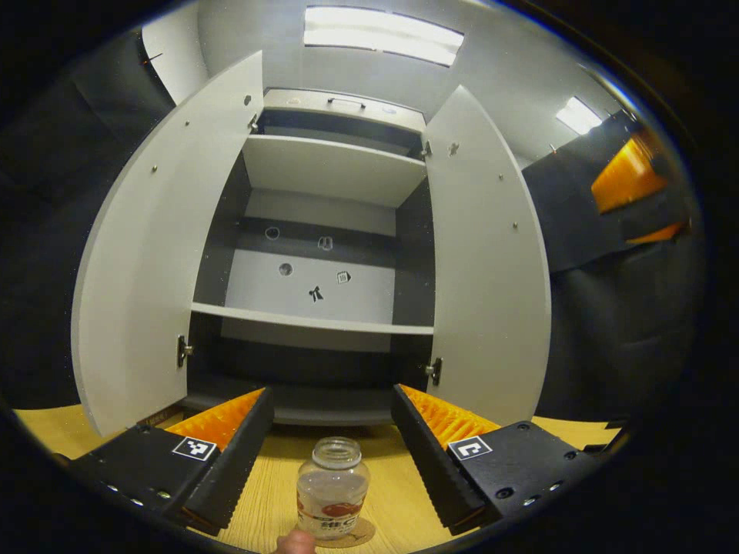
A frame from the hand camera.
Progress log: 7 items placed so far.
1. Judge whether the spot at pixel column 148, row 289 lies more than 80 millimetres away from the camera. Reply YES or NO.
YES.
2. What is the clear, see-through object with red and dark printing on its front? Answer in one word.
Jar
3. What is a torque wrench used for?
Tightening bolts to a set torque
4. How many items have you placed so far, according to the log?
7 items
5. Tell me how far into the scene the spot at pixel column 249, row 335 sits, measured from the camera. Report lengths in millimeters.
556 millimetres.
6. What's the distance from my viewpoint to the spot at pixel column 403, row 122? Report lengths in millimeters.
565 millimetres.
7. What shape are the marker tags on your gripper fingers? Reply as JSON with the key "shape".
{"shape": "square"}
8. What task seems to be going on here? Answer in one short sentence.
You seem to be about to pick up an item from the table, perhaps to put it in the open cupboard.
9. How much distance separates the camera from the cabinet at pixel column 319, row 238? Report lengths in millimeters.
693 millimetres.
